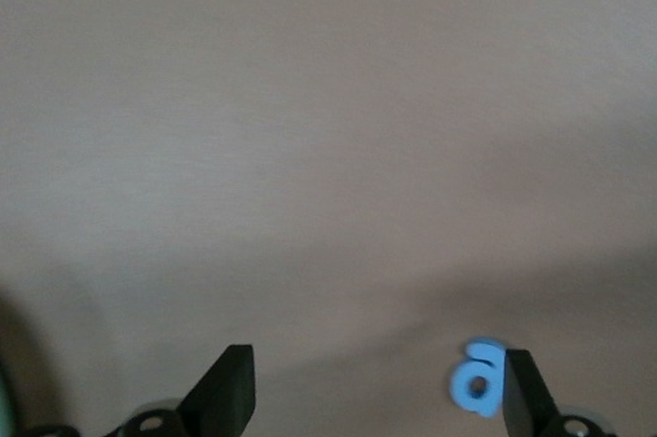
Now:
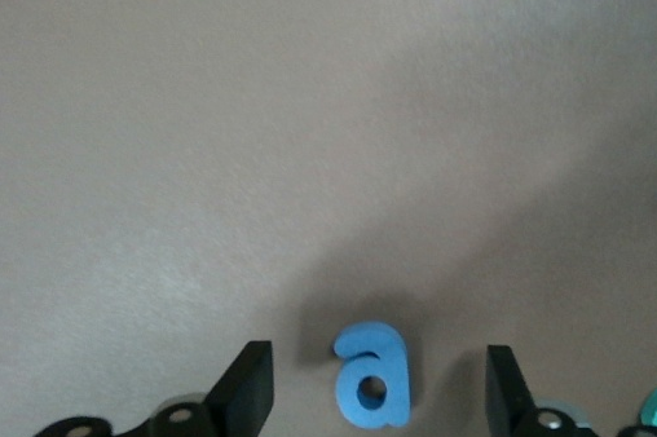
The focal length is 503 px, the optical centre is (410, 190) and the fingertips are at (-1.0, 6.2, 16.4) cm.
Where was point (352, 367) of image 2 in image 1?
[467, 367]
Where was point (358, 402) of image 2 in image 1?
[465, 392]
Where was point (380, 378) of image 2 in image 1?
[485, 379]
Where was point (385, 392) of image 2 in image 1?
[485, 389]
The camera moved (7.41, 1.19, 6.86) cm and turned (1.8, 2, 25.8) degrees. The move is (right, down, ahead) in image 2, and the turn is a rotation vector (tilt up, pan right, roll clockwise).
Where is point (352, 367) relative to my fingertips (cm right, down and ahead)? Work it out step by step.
Match in image 1: (467, 367)
Lens distortion: small
Corrected for the turn = (467, 367) rotated by (-1.8, -2, -25.8) degrees = (525, 344)
Disparity in x = 525 − 352 = 173 px
Pixels from centre = 525 − 410 = 115 px
Depth = (focal length × move right − pixels from centre × move ahead) / disparity = (503 × 7.41 − 115 × 6.86) / 173 = (3727.23 − 788.9) / 173 = 2938.33 / 173 = 17.0 cm
Right of the camera = (x − centre x) × depth / focal length = (352 − 410) × 17.0 / 503 = -2.0 cm
Down from the camera = (y − centre y) × depth / focal length = (367 − 190) × 17.0 / 503 = 6.0 cm
Offset = (right, down, depth) − fingertips = (-2.0, 6.0, 17.0) − (-1.0, 6.2, 16.4) = (-1.0, -0.2, 0.6) cm
Would closing now pinch that exact spot? maybe
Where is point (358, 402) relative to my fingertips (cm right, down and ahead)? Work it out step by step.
Match in image 1: (465, 392)
Lens distortion: small
Corrected for the turn = (465, 392) rotated by (-1.8, -2, -25.8) degrees = (535, 368)
Disparity in x = 535 − 358 = 177 px
Pixels from centre = 535 − 410 = 125 px
Depth = (focal length × move right − pixels from centre × move ahead) / disparity = (503 × 7.41 − 125 × 6.86) / 177 = (3727.23 − 857.5) / 177 = 2869.73 / 177 = 16.2 cm
Right of the camera = (x − centre x) × depth / focal length = (358 − 410) × 16.2 / 503 = -1.7 cm
Down from the camera = (y − centre y) × depth / focal length = (402 − 190) × 16.2 / 503 = 6.8 cm
Offset = (right, down, depth) − fingertips = (-1.7, 6.8, 16.2) − (-1.0, 6.2, 16.4) = (-0.7, 0.6, -0.2) cm
Would closing now pinch that exact spot? yes
